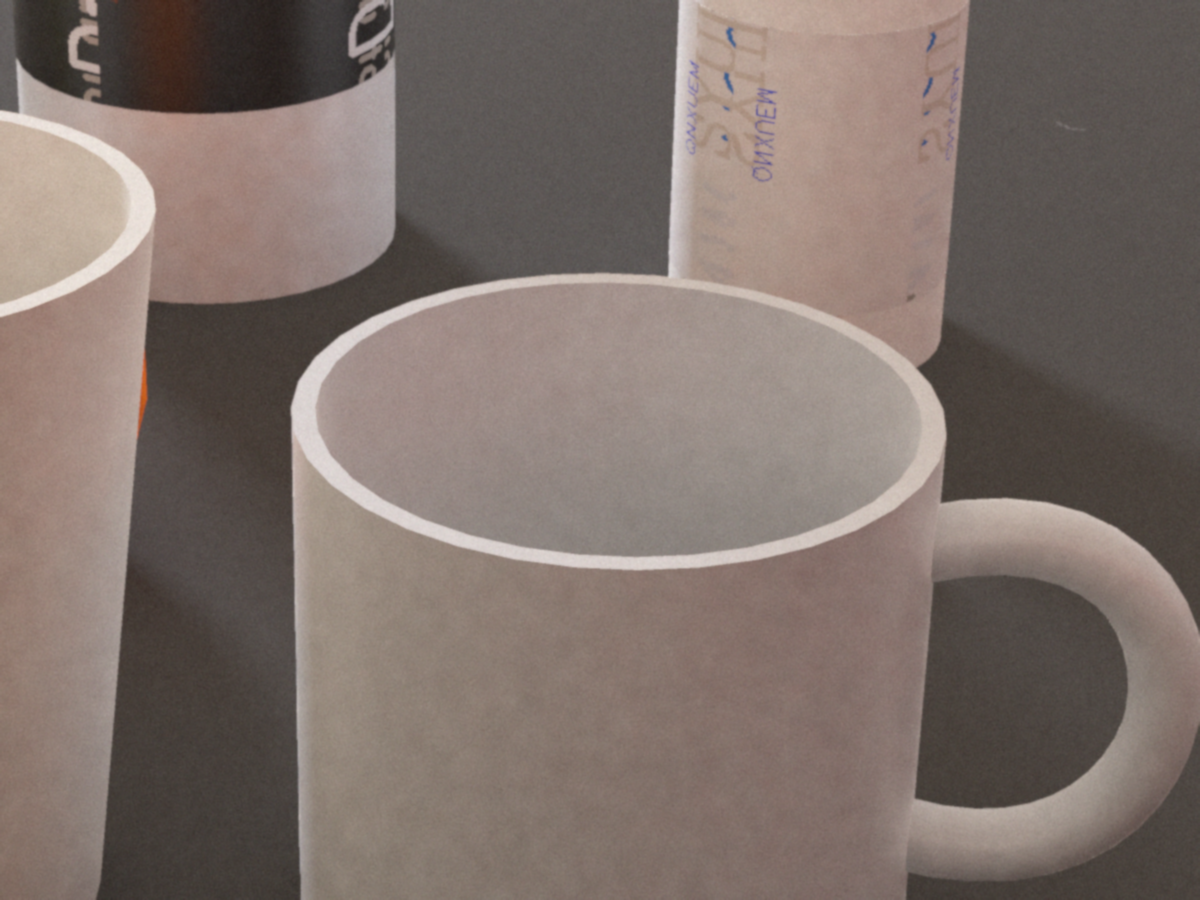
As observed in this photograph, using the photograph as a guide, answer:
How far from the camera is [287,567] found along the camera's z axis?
538 mm

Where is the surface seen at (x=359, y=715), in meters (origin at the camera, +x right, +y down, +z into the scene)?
(-0.030, 0.033, 0.402)

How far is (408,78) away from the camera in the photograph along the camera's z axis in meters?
0.743

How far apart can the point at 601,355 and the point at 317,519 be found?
0.224 feet

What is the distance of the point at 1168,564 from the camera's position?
0.547 meters

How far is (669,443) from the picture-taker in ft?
1.502

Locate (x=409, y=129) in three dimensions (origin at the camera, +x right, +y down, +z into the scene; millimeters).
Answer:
(-43, -72, 715)

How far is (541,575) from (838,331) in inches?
3.02

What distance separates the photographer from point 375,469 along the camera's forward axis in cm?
44.0

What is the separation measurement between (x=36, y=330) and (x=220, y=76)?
23.1 centimetres

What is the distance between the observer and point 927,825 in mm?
432

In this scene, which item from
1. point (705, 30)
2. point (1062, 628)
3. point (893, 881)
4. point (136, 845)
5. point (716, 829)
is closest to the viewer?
point (716, 829)

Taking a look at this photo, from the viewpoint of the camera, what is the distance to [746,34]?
1.892 ft

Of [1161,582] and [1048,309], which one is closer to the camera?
[1161,582]

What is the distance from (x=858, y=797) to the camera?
1.336 ft

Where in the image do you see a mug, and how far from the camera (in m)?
[664,665], 0.382 m

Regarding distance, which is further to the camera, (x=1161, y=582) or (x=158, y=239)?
(x=158, y=239)

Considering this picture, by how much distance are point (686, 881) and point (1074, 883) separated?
0.289ft
